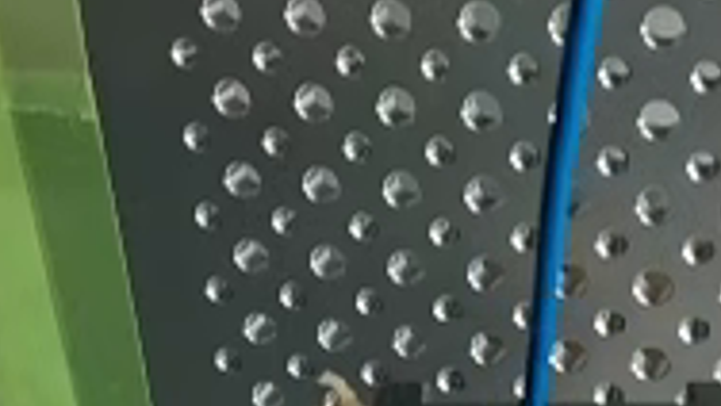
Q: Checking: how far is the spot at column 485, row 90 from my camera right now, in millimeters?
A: 258 mm
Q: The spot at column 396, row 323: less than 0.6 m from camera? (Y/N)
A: Y
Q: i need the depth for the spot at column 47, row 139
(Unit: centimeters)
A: 30.1 cm
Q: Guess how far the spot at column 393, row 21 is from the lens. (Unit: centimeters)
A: 26.0 cm
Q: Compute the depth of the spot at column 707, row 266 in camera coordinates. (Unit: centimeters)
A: 25.4 cm
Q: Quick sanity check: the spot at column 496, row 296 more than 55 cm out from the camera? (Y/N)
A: N
